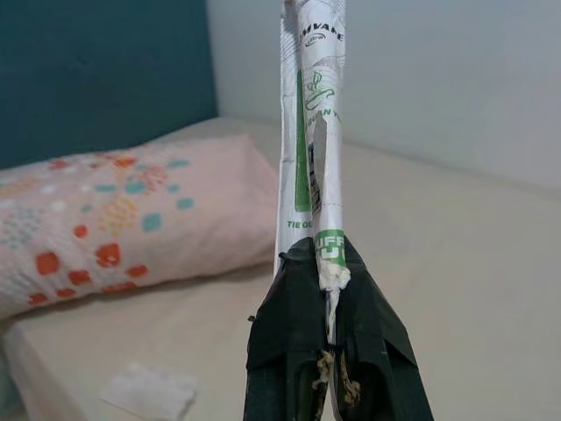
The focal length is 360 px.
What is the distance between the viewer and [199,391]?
0.395 meters

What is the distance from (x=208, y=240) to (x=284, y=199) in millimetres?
374

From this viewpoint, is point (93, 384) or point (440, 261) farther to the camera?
point (440, 261)

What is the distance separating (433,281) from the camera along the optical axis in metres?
0.529

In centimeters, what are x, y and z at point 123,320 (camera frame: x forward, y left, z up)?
(48.6, 21.4, -15.5)

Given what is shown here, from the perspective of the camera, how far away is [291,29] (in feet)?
0.490

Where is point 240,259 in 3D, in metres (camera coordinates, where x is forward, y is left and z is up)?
(0.498, 0.055, -0.072)

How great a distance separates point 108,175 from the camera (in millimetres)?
538

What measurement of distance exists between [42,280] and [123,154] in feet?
0.752

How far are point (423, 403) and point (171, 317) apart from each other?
1.561 ft

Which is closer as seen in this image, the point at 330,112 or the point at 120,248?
the point at 330,112

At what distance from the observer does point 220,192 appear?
0.506 meters

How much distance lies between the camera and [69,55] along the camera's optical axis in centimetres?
85.4

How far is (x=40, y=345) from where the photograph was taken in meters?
0.462

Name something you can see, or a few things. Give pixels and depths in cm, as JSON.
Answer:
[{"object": "tube", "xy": [310, 122], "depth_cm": 11.9}]

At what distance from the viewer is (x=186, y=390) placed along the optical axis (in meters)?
0.394

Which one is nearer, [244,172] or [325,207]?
[325,207]
